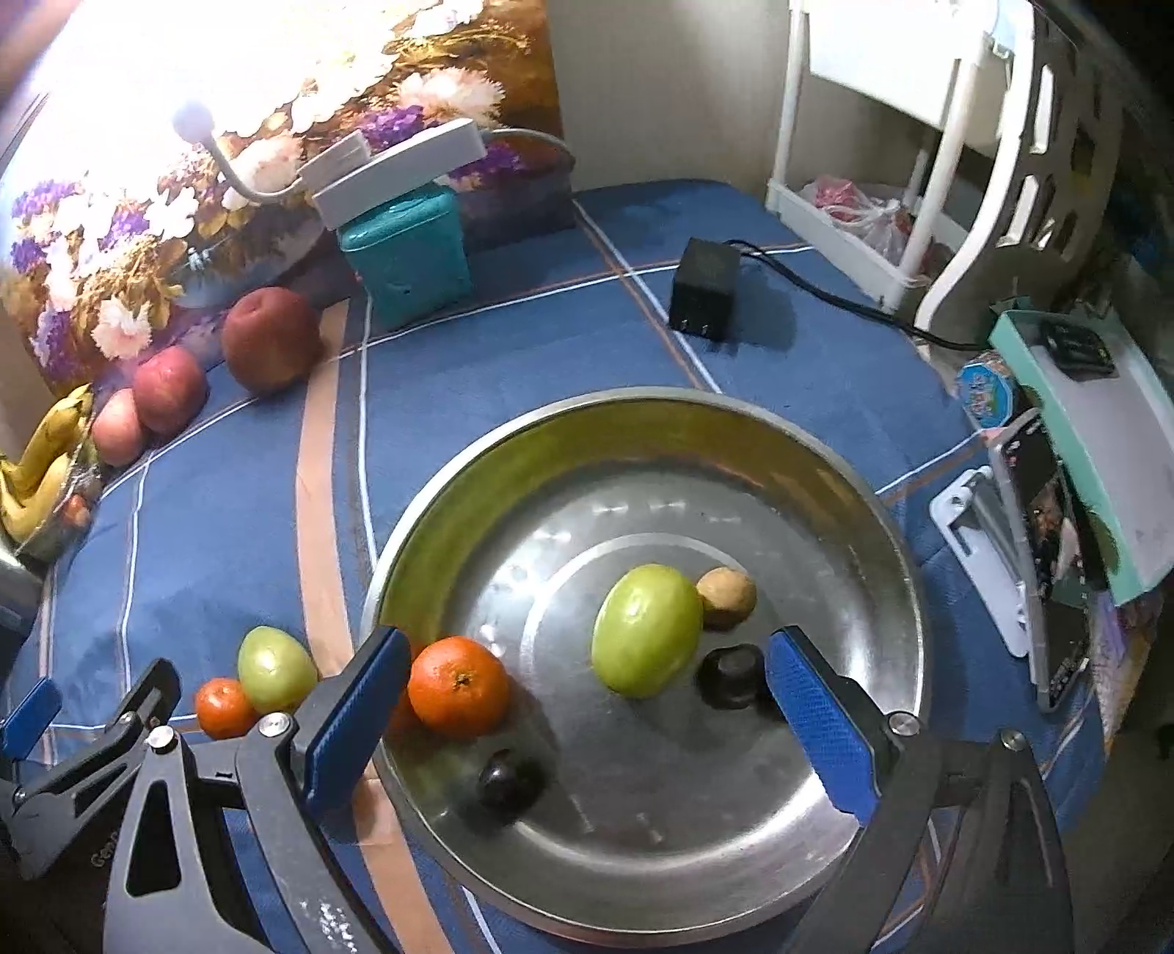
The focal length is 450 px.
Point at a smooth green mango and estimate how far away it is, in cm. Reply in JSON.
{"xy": [646, 637], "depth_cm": 14.9}
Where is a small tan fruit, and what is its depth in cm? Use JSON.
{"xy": [727, 591], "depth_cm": 16.9}
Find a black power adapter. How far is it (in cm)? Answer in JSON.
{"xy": [706, 273], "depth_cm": 23.9}
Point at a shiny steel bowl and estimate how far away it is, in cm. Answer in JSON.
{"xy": [682, 820], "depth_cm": 14.6}
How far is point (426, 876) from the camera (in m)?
0.135
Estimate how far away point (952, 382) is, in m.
0.252
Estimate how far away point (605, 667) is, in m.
0.152
